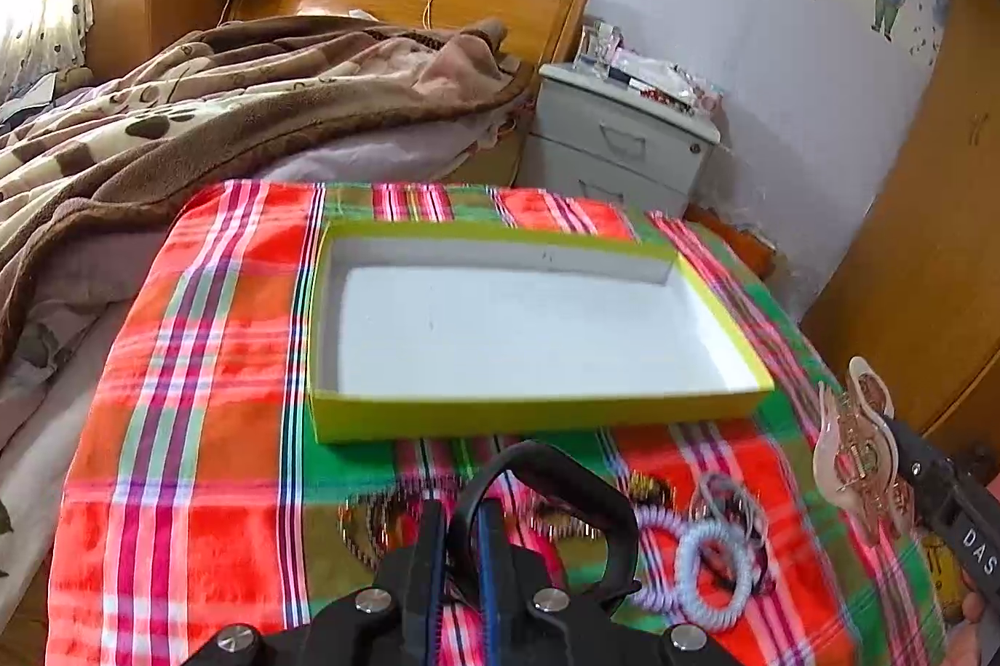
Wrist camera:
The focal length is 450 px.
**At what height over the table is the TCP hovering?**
The drop is 57 mm.

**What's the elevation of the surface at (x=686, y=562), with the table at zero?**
Its height is 18 mm.

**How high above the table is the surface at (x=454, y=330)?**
Its height is 0 mm.

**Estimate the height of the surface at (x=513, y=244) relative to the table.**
Its height is 17 mm.

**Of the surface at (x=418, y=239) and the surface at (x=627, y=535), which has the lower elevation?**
The surface at (x=418, y=239) is lower.

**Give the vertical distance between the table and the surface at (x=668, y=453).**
Its height is 0 mm.

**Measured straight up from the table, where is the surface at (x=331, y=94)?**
It's 19 mm up.

